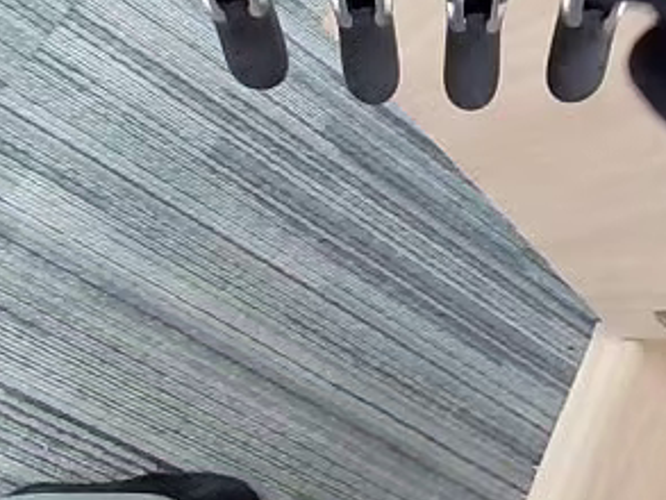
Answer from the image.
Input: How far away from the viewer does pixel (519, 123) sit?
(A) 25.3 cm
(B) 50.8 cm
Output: B
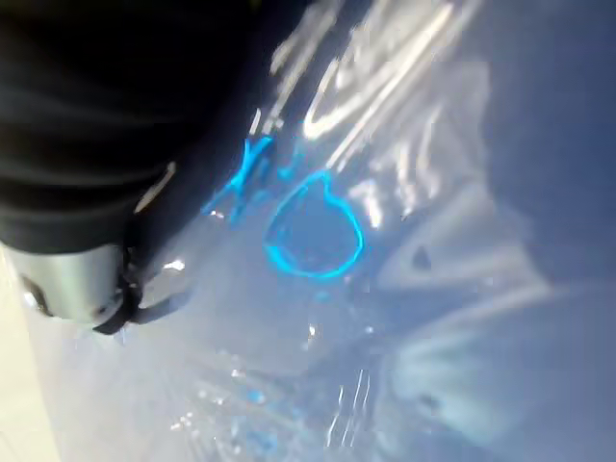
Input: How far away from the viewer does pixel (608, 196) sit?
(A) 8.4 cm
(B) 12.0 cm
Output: B
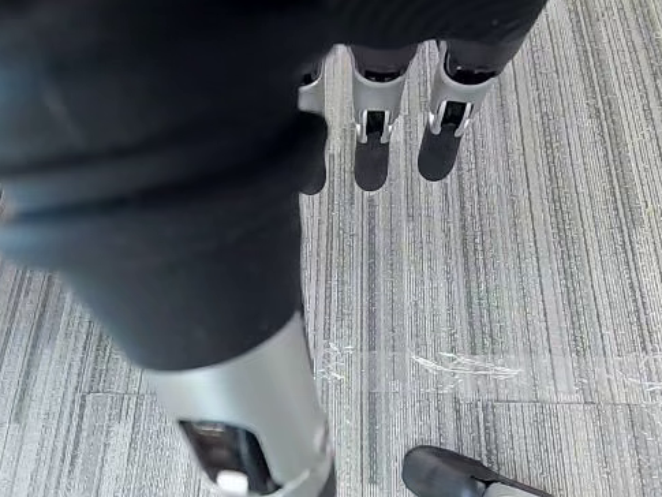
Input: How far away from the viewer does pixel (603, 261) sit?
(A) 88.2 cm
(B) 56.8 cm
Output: B
